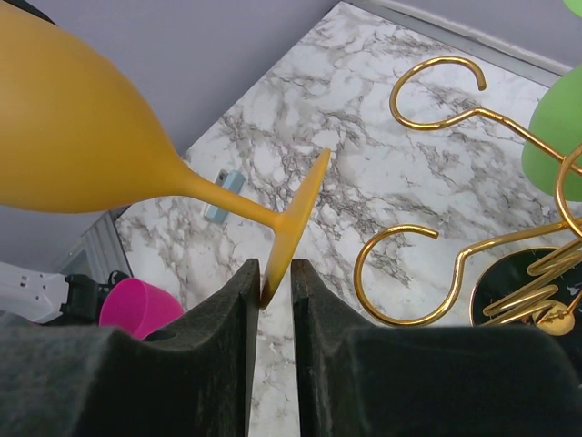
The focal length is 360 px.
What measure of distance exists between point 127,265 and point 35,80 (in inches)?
26.76

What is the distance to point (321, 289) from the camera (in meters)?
0.11

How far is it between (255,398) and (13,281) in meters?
0.37

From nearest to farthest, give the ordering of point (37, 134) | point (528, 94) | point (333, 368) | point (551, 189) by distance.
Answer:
1. point (333, 368)
2. point (37, 134)
3. point (551, 189)
4. point (528, 94)

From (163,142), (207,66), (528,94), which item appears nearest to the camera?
(163,142)

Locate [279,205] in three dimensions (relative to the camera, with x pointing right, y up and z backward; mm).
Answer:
(-22, 25, -615)

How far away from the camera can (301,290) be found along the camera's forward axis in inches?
4.10

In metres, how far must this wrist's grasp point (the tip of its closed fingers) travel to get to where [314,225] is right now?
0.42

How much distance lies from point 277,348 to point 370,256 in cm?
18.6

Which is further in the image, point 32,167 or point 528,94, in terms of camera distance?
point 528,94

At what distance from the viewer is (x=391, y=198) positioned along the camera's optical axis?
524 mm

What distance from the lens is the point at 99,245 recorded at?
80.6 centimetres

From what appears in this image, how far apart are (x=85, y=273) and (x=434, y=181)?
740 millimetres

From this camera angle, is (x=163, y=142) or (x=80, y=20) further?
(x=80, y=20)

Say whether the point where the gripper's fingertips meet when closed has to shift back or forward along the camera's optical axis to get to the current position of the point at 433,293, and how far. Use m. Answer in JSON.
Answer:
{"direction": "forward", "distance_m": 0.296}

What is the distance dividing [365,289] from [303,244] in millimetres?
124

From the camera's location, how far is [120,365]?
0.107 feet

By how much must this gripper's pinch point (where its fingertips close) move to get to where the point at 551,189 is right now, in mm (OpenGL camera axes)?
(219, 43, -141)

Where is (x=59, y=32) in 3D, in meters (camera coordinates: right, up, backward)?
(-0.091, 0.073, -0.137)

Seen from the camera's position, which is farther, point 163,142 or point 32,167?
point 163,142

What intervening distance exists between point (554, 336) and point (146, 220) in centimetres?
71.4

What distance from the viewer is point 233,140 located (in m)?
0.74

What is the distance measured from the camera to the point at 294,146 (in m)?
0.65

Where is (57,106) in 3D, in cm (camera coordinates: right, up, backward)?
(-8.2, 3.9, -12.3)

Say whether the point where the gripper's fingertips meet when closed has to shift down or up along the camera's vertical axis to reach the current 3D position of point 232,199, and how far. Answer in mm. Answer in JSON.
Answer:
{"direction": "up", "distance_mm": 27}

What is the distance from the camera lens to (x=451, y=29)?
60.4cm

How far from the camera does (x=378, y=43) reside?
26.20 inches
